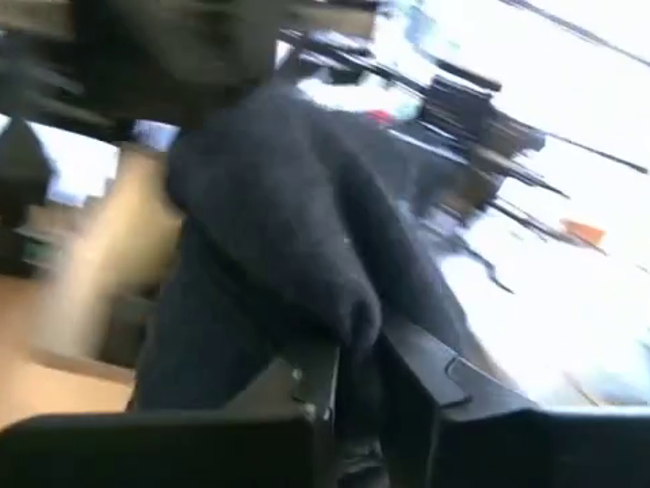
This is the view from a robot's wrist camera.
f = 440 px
point (584, 121) depth (from camera) = 342.8 cm.
farthest of point (328, 174) and point (604, 133) = Point (604, 133).
point (608, 42) distance to camera = 321.9 cm.
depth to point (386, 302) = 10.2 cm.
point-to-point distance point (241, 221)–point (604, 133) = 411.3 cm.
distance camera to point (321, 305) = 8.8 cm.
point (241, 221) distance to camera = 9.7 cm.
